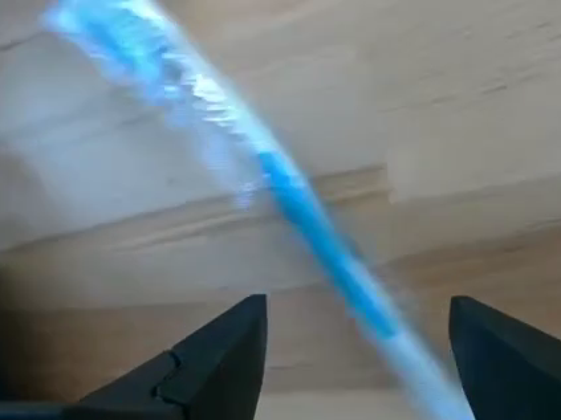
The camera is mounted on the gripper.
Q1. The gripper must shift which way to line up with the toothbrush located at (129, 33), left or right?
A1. left

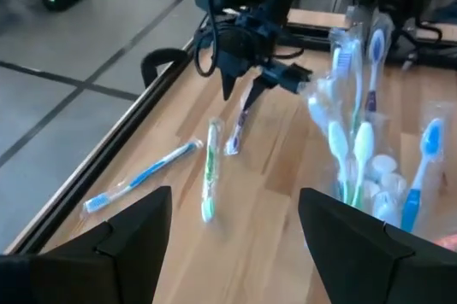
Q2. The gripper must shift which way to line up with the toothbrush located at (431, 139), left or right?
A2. right

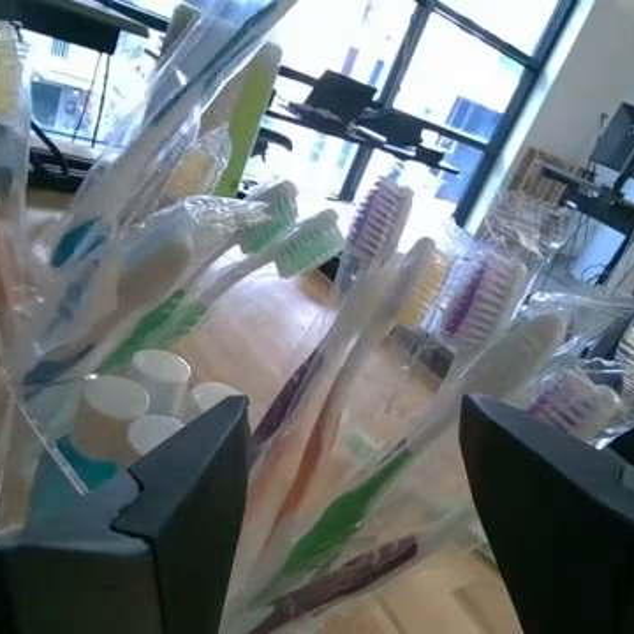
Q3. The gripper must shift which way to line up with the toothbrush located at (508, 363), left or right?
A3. right

